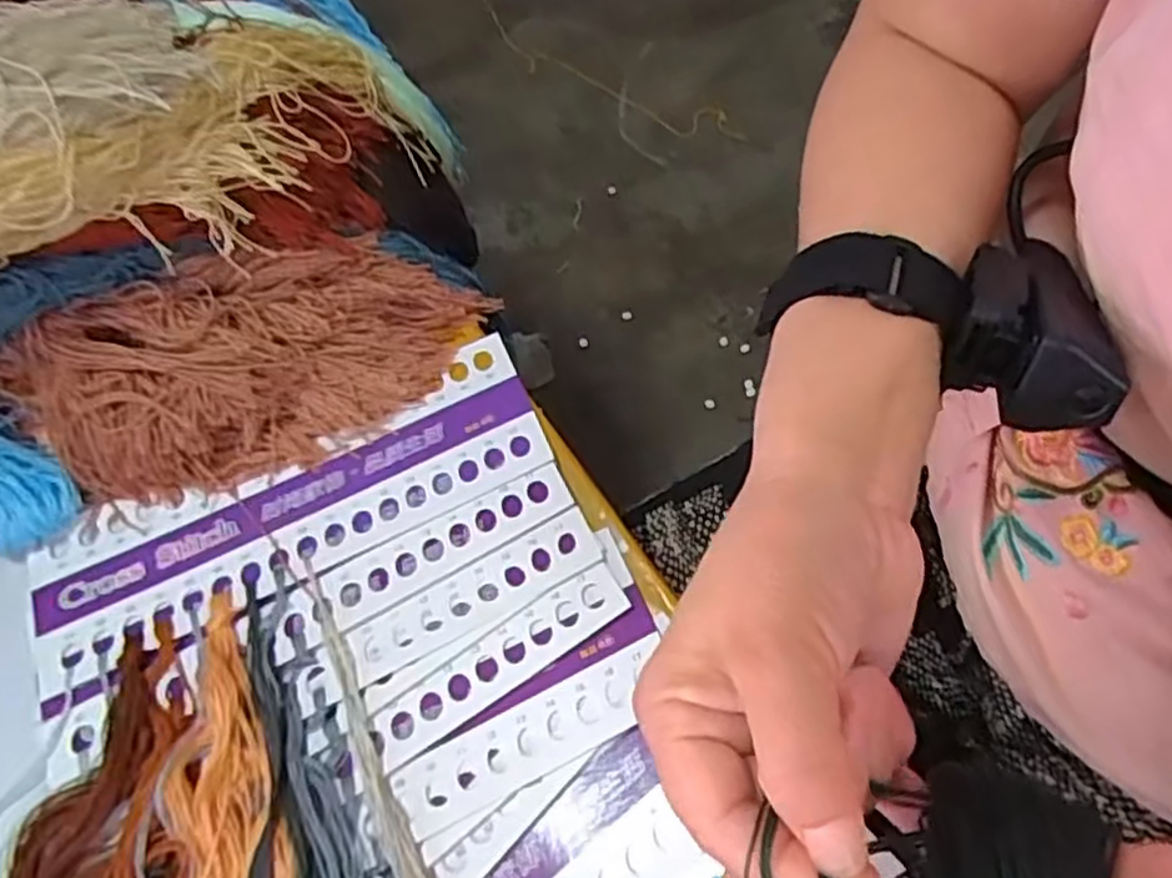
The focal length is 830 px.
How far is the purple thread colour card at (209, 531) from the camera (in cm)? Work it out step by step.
Edges: (32, 628), (521, 392)
Real size ≈ 25.7 cm
Size in pixels = √((521 - 32)² + (628 - 392)²) = 543 px
Distance = focal length × real size / size in pixels = 830 × 25.7 / 543 = 39.3 cm
